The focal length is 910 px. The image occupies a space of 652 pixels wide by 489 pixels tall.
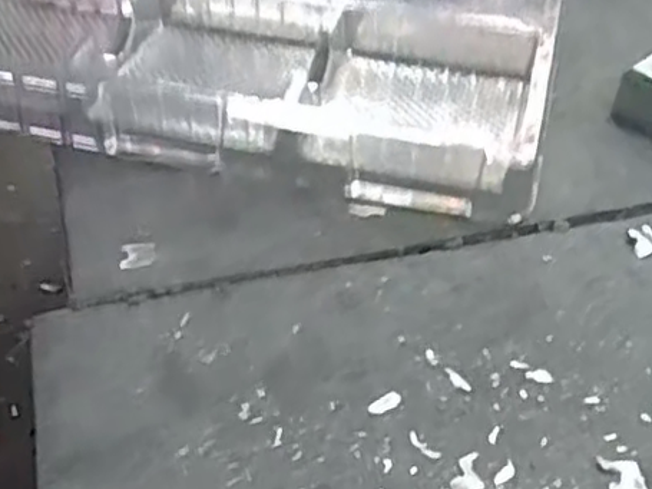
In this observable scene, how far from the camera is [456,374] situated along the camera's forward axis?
1.530 ft

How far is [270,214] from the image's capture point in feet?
1.80

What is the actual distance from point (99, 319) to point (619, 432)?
274 millimetres

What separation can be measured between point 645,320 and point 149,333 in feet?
0.89

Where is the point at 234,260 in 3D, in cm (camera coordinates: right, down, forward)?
(-5.3, 1.0, 51.9)

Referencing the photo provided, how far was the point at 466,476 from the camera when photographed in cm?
41.9

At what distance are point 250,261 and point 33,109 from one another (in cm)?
19.5

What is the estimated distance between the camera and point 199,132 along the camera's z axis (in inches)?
23.57

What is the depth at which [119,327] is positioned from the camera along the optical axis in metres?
0.48

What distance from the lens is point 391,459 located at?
0.43m

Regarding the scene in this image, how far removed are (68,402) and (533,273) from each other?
0.27 m

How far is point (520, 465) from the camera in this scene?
426 mm

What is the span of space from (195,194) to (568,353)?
0.24 meters

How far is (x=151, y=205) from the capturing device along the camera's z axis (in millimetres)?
550

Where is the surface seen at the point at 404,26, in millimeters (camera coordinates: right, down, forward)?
(56, -156, 667)

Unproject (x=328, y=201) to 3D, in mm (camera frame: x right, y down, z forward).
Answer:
(1, -26, 559)

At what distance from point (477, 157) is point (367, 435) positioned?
0.20 meters

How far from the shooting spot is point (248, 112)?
55.7 cm
